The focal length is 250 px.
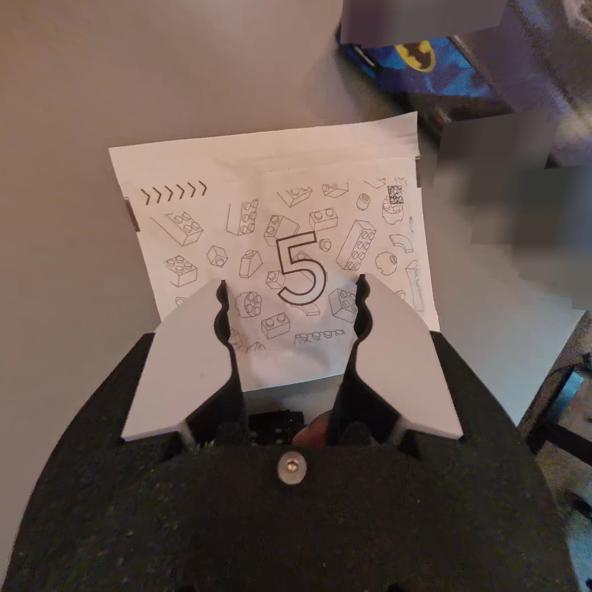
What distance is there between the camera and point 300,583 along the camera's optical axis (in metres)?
0.037

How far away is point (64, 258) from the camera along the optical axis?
13.2 cm

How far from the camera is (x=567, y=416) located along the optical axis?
44.80 inches

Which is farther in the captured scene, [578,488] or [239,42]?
[578,488]

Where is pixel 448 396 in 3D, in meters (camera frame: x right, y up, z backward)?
(0.042, -0.027, -0.067)

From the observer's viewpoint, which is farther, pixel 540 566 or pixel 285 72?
pixel 285 72

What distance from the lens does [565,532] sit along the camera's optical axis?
4.005 ft

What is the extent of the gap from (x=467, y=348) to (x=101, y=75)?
275mm

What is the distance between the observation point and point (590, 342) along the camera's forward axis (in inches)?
43.83

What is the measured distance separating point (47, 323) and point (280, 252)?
0.431ft

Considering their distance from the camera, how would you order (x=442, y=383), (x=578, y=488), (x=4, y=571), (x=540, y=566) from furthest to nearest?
(x=578, y=488), (x=4, y=571), (x=442, y=383), (x=540, y=566)

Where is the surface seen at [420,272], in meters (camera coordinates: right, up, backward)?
(0.085, 0.016, -0.169)

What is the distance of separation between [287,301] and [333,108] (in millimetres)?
117

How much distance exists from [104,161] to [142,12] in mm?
76

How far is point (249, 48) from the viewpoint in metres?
0.135

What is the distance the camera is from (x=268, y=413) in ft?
0.514

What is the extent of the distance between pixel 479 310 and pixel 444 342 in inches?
5.06

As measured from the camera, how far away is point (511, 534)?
44 mm

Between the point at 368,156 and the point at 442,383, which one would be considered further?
the point at 368,156

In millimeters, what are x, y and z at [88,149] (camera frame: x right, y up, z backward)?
(-106, 75, -128)

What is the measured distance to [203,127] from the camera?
0.447 feet

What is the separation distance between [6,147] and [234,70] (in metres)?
0.120

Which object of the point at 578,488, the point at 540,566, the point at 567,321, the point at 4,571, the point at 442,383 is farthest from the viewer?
the point at 578,488
